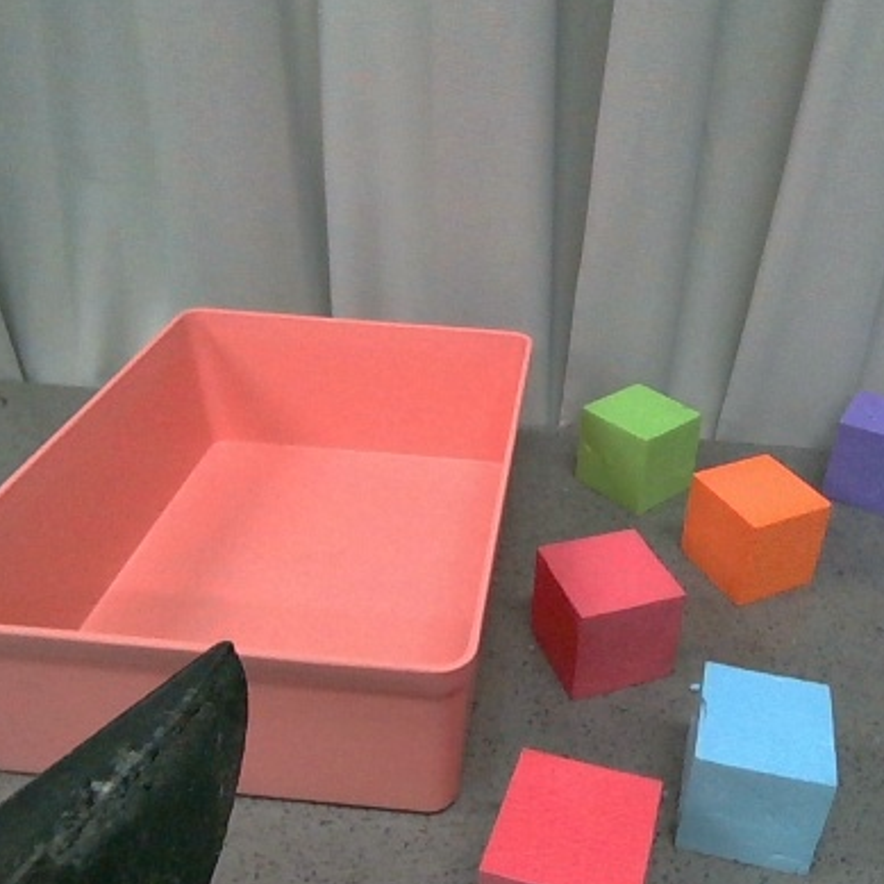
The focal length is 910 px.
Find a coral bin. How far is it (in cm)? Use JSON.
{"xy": [280, 487], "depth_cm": 63.8}
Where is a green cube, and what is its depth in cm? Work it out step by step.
Location: (639, 432)
Edges: (611, 497), (663, 393)
Size in pixels = √((663 − 611)² + (497 − 393)²) = 116 px
Actual size ≈ 8.5 cm
Distance = focal length × actual size / size in pixels = 910 × 8.5 / 116 = 66.7 cm
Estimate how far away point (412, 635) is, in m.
0.52
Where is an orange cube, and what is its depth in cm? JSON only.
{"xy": [755, 528], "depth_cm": 52.8}
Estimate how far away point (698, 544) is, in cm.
58.5
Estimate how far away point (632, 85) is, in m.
0.59
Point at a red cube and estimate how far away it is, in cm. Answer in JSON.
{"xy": [564, 864], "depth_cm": 33.7}
